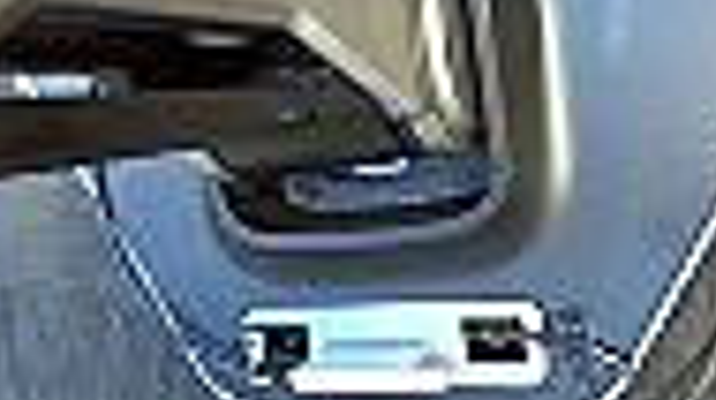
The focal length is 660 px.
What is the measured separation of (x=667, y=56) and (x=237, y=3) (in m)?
0.246

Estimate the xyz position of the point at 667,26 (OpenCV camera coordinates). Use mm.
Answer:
(173, -97, 357)

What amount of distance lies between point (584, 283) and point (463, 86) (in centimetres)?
14.6

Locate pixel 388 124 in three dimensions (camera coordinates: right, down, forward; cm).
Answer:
(1.7, -4.0, 35.5)

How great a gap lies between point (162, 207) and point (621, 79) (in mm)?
358

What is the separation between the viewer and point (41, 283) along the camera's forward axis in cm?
105.6

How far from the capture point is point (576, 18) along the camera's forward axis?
378 millimetres

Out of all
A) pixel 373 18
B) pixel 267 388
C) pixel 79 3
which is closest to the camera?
pixel 79 3

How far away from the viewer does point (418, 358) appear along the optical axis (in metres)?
0.433

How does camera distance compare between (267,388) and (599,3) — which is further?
(267,388)

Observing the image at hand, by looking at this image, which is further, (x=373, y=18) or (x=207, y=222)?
(x=207, y=222)

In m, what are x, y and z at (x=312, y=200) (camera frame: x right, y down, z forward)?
(-0.035, 0.000, 0.527)

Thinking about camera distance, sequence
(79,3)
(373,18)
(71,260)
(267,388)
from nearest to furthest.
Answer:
(79,3) < (373,18) < (267,388) < (71,260)

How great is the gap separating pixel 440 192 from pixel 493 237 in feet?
0.254

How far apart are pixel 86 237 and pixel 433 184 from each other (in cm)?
68.9

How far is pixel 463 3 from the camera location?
0.378m

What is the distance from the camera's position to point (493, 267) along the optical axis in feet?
1.363

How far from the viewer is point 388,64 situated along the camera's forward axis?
322 mm

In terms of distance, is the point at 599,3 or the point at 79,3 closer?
the point at 79,3

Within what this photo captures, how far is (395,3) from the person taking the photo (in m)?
0.338

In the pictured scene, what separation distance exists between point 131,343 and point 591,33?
832 millimetres

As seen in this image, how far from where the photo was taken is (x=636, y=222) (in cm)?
38.5

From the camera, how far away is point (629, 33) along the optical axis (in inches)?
14.44
